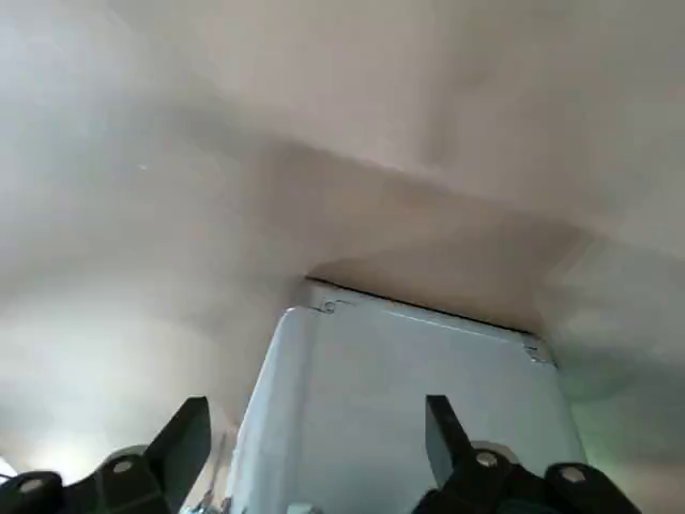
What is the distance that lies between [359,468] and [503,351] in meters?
0.111

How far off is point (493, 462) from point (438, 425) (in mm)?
25

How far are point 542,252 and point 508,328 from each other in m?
0.066

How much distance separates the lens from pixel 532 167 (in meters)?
0.171

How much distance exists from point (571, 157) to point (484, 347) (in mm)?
109

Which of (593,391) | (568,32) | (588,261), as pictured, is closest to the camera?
(568,32)

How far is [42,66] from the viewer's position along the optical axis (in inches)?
6.00

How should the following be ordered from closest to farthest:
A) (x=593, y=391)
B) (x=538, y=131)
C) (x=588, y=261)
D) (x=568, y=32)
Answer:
1. (x=568, y=32)
2. (x=538, y=131)
3. (x=588, y=261)
4. (x=593, y=391)

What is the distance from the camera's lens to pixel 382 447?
0.172 meters

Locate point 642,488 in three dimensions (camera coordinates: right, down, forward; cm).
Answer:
(32.0, 24.7, 44.2)

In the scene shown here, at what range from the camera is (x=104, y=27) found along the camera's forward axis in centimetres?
14.1

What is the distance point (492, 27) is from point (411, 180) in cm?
6.4

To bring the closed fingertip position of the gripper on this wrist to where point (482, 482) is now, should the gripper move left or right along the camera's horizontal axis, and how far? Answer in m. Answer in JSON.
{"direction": "right", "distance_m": 0.039}

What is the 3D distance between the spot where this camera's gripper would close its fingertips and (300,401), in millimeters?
22

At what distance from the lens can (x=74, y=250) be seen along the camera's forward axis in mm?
225

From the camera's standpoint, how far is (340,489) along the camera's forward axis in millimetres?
155

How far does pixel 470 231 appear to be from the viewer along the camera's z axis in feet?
0.652

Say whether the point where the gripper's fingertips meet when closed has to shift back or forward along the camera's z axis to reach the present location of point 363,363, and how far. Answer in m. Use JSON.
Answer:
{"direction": "forward", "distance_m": 0.040}

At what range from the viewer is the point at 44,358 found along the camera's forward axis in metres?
0.319

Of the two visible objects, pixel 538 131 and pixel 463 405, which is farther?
pixel 463 405

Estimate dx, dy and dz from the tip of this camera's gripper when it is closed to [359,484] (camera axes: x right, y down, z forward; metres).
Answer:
(0.014, 0.032, 0.003)

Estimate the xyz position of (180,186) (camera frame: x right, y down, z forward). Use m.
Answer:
(-0.075, -0.033, 0.190)

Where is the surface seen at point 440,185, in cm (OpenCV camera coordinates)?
(4.2, -3.2, 18.0)

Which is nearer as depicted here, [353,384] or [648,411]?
[353,384]

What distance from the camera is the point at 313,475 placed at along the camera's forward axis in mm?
156

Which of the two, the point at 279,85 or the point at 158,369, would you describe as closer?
the point at 279,85

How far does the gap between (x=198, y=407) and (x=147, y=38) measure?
0.127m
